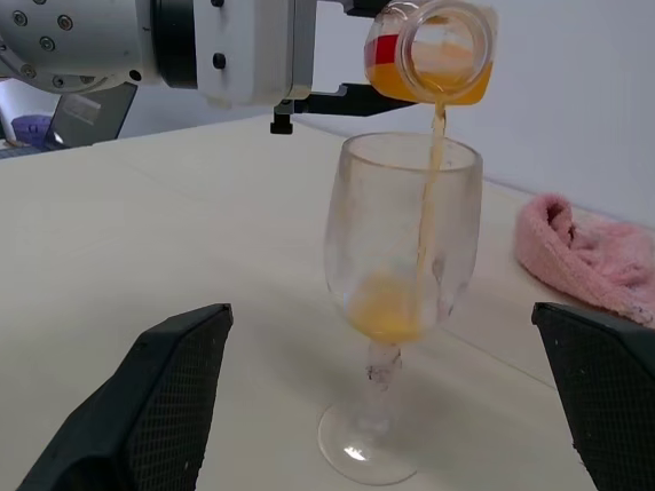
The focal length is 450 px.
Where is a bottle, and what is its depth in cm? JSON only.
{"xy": [428, 50], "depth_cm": 19.0}
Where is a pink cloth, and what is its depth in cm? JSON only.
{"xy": [599, 262], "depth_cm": 40.7}
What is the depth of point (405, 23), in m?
0.19
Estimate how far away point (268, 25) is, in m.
0.15
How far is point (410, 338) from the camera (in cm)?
21.4
